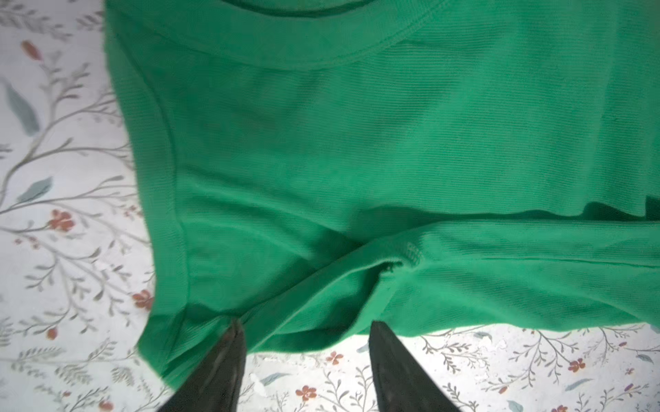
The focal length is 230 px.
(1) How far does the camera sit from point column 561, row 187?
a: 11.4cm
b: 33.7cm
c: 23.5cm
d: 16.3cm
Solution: d: 16.3cm
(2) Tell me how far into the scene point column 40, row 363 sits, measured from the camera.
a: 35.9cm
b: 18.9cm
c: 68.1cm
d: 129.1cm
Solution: b: 18.9cm
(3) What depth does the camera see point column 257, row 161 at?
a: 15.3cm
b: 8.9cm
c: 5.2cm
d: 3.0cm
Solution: a: 15.3cm
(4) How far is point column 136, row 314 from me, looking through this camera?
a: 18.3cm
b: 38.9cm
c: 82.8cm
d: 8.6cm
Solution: a: 18.3cm
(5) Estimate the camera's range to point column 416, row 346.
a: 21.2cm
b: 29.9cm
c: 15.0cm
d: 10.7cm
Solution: a: 21.2cm
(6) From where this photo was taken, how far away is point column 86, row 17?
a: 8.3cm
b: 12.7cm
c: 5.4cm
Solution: b: 12.7cm
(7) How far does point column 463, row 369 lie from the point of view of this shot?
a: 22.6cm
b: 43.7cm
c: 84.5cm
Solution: a: 22.6cm
